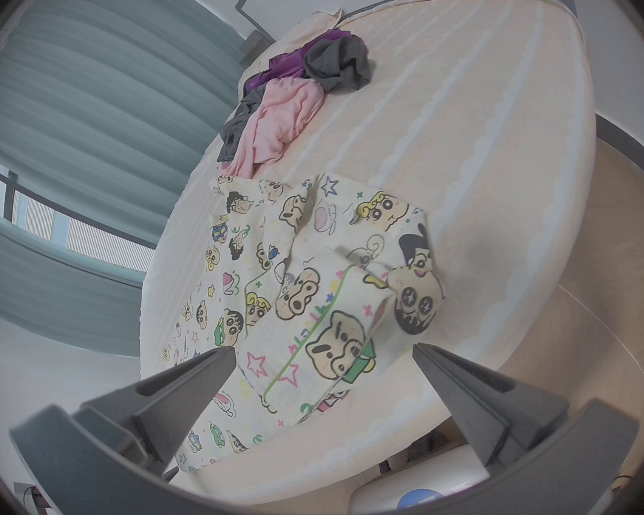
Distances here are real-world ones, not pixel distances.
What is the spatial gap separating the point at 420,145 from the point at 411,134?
2.1cm

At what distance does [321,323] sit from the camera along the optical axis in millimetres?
140

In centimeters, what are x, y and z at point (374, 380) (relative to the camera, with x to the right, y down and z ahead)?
(4.1, 9.5, 13.4)

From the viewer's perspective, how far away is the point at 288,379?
0.146 metres

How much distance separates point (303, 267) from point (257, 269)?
7.8cm

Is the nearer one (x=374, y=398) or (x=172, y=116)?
(x=374, y=398)

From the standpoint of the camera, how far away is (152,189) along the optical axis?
115.8 cm

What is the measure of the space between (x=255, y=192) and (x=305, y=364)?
0.284 m

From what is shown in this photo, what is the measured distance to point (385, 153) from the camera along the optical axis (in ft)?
0.638

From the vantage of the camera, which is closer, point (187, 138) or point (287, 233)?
point (287, 233)

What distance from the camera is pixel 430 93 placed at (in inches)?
6.91

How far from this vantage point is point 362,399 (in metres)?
0.132

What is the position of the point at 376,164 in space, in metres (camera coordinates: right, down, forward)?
(0.060, -0.102, 0.198)

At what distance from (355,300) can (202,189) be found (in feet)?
2.521

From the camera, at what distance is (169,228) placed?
928mm

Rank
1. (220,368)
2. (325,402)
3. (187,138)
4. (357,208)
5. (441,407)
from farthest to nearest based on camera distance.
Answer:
(187,138), (357,208), (325,402), (441,407), (220,368)

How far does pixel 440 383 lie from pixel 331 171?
0.788ft

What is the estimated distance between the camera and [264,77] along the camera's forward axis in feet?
1.107

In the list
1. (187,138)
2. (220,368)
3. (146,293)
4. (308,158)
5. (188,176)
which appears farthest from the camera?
(188,176)

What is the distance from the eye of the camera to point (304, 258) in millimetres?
217

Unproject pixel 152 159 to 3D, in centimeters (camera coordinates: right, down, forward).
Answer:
(-125.8, -72.2, 105.3)

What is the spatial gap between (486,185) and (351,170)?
144 mm

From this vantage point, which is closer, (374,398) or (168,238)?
(374,398)
